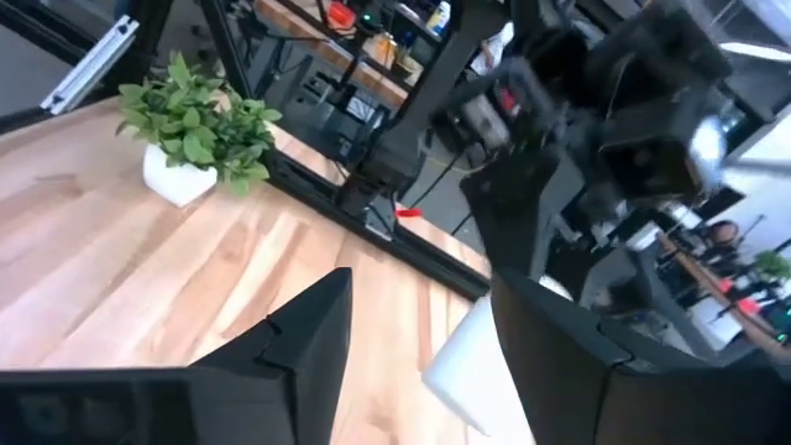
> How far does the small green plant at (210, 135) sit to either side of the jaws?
Left 0.189 m
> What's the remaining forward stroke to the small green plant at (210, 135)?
Roughly 0.301 m
